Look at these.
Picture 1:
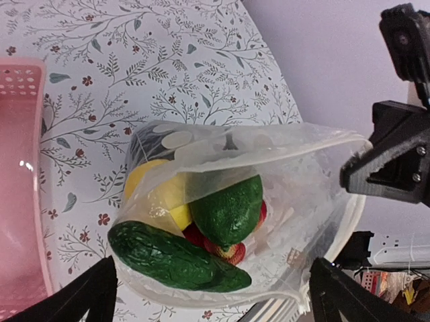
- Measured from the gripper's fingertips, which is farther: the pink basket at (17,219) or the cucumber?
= pink basket
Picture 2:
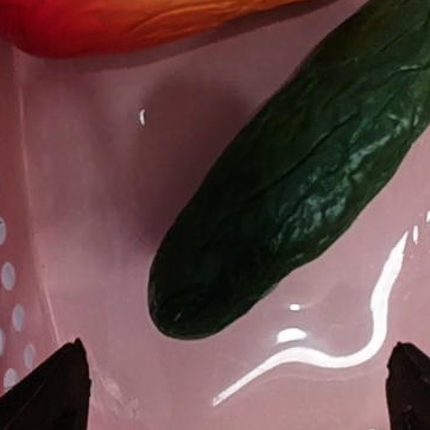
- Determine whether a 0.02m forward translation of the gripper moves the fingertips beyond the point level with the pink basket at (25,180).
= nope
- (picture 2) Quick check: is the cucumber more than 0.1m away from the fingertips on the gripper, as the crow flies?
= nope
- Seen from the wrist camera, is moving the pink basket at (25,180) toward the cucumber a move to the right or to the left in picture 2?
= right
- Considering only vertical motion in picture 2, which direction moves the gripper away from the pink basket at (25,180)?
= down
